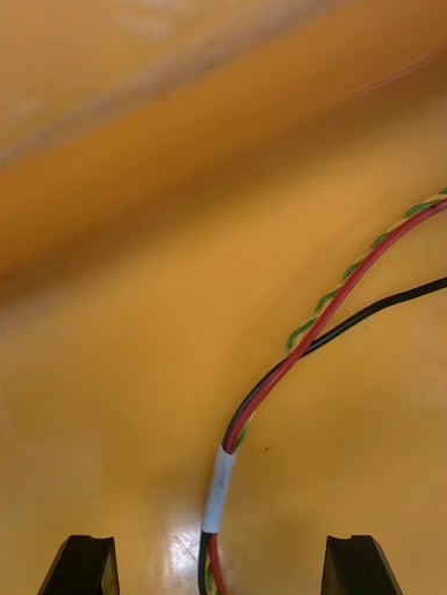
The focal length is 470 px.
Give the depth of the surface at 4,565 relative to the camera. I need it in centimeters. approx. 12.1 cm
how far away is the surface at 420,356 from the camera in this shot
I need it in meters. approx. 0.107 m
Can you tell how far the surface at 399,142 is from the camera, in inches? approx. 3.8 in
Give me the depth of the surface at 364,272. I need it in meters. approx. 0.102 m
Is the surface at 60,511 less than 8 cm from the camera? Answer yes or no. no
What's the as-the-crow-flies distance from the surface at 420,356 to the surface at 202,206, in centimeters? approx. 6.1 cm
